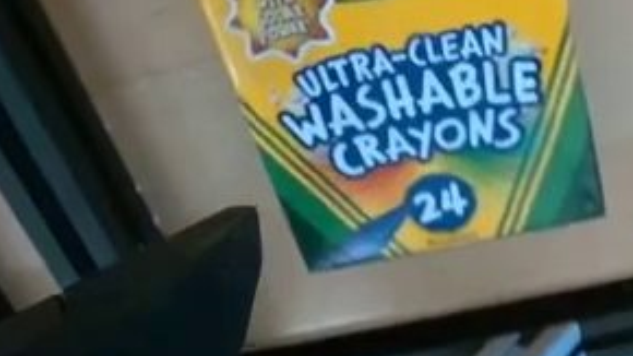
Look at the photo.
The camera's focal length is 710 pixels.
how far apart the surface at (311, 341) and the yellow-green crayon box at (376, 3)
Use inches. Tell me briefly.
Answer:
That's roughly 5.0 in.
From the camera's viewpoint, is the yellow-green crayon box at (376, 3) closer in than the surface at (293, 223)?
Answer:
Yes
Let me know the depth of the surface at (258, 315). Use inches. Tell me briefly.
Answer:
It's roughly 8.8 in from the lens.
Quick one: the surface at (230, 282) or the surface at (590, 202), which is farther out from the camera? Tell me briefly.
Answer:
The surface at (590, 202), by depth.
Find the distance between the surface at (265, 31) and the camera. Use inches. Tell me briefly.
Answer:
Roughly 5.6 in.
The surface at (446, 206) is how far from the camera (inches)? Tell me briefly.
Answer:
Its depth is about 6.1 in.
